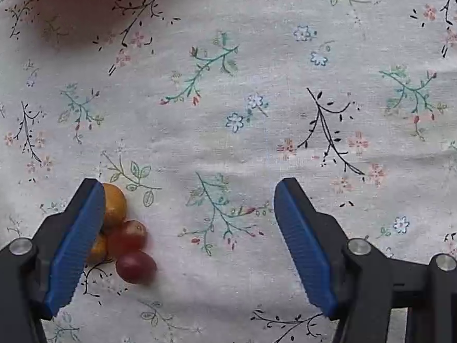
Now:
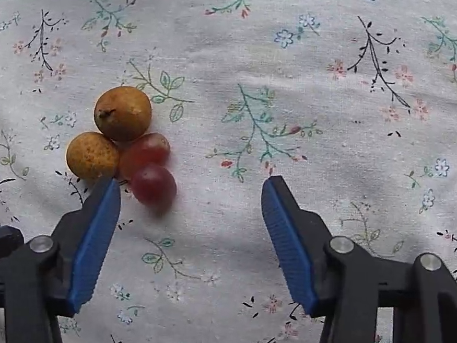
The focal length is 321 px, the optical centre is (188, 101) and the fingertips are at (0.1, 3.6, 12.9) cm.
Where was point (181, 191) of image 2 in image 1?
[161, 265]
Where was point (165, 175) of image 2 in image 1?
[142, 260]
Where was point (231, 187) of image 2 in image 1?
[201, 260]
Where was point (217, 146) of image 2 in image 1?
[185, 226]
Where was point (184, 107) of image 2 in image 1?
[154, 194]
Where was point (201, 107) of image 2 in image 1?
[168, 193]
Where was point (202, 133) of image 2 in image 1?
[171, 215]
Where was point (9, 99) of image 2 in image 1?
[10, 189]
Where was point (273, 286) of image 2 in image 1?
[249, 334]
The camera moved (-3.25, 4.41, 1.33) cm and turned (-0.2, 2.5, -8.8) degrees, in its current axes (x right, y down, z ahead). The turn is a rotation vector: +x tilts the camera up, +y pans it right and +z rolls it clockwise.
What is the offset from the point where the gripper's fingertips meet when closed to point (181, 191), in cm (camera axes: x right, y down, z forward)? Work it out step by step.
Match in image 1: (161, 265)
Lens distortion: too large to triangulate
Estimated depth ≈ 14.8 cm
Right of the camera = (x − centre x) × depth / focal length = (181 − 188) × 14.8 / 321 = -0.3 cm
Down from the camera = (y − centre y) × depth / focal length = (191 − 101) × 14.8 / 321 = 4.1 cm
Offset = (right, down, depth) − fingertips = (-0.3, 4.1, 14.8) − (0.1, 3.6, 12.9) = (-0.4, 0.5, 1.9) cm
Between the fingers? no
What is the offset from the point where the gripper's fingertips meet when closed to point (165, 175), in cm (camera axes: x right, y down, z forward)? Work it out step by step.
Match in image 1: (142, 260)
Lens distortion: too large to triangulate
Estimated depth ≈ 13.4 cm
Right of the camera = (x − centre x) × depth / focal length = (165 − 188) × 13.4 / 321 = -1.0 cm
Down from the camera = (y − centre y) × depth / focal length = (175 − 101) × 13.4 / 321 = 3.1 cm
Offset = (right, down, depth) − fingertips = (-1.0, 3.1, 13.4) − (0.1, 3.6, 12.9) = (-1.1, -0.5, 0.5) cm
Between the fingers? maybe
